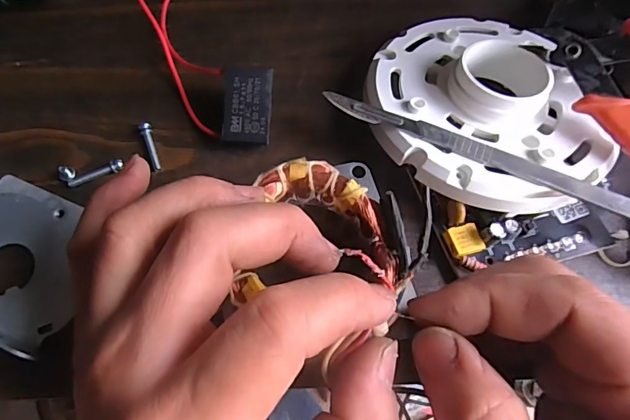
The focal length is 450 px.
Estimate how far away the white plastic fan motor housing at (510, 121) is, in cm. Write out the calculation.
Edges: (375, 137), (613, 139)
True size ≈ 11.5 cm
Size in the image = √((613 − 375)² + (139 − 137)²) = 238 px
Depth = focal length × true size / size in the image = 450 × 11.5 / 238 = 21.7 cm
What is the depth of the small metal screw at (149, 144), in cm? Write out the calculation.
Edges: (143, 121), (155, 173)
True size ≈ 2.6 cm
Size in the image = √((155 − 143)² + (173 − 121)²) = 53 px
Depth = focal length × true size / size in the image = 450 × 2.6 / 53 = 22.1 cm
